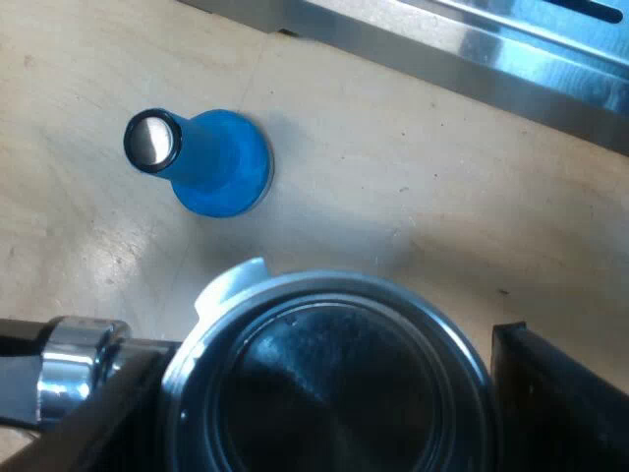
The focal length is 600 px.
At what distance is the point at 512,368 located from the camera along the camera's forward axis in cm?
10.8

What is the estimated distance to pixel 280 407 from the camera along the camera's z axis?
0.119 metres

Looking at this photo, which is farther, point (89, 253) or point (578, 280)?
point (89, 253)

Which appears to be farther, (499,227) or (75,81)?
(75,81)

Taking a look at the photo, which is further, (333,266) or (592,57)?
(333,266)

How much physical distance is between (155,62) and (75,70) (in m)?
0.047

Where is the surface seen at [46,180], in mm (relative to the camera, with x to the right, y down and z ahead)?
(-146, -35, 319)

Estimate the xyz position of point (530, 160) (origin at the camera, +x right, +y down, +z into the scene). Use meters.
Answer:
(0.089, -0.037, 0.259)

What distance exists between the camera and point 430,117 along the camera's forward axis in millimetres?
270

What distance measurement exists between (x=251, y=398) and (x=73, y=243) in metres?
0.230

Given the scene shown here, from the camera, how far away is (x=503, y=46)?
0.209 meters

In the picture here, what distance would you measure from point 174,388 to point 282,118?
201 millimetres

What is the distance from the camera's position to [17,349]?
134 millimetres

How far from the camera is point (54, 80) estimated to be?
0.319m

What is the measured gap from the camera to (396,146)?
273 mm

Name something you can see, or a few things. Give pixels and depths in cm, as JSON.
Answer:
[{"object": "table", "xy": [393, 187], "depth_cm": 27.3}, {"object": "blue tamper", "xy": [211, 162], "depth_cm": 25.2}]

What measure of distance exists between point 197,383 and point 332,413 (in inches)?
1.11

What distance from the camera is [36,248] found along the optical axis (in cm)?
31.9
